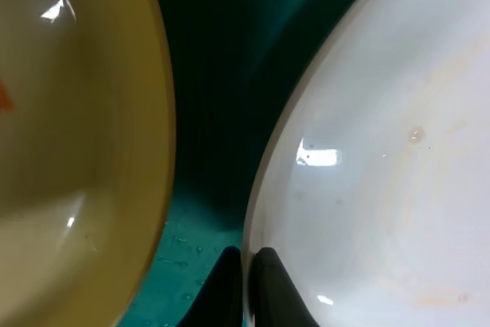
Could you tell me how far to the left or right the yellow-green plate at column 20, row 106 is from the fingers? I'd say 51 millimeters to the left.
